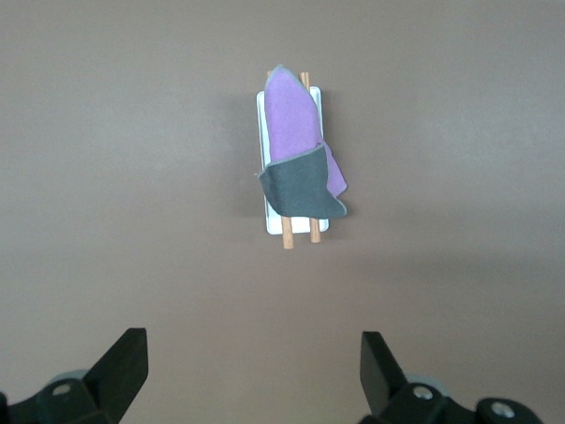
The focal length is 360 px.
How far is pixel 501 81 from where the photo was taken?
1.928ft

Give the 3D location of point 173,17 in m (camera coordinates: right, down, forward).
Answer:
(-0.181, -0.324, 0.600)

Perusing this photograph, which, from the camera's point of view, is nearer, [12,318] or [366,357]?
[366,357]

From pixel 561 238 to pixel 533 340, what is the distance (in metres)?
0.185

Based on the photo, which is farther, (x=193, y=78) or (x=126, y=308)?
(x=126, y=308)

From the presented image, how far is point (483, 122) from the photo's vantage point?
0.596 meters

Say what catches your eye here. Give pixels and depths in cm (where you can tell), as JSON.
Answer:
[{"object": "towel", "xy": [294, 154], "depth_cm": 49.5}, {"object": "rack", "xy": [275, 224]}]

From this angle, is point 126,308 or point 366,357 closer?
point 366,357

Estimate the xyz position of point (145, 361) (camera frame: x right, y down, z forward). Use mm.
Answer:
(-58, 64, 153)

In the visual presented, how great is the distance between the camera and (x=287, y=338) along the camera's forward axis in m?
0.654

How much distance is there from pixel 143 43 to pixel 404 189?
503 millimetres

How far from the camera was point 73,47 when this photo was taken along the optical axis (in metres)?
0.612

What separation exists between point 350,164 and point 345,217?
3.52 inches

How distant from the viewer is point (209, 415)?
0.678m

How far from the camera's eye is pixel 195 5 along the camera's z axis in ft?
1.955

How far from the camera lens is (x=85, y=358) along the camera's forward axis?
676 mm

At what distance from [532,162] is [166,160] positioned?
61.5 centimetres

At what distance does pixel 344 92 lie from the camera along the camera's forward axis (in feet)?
1.973
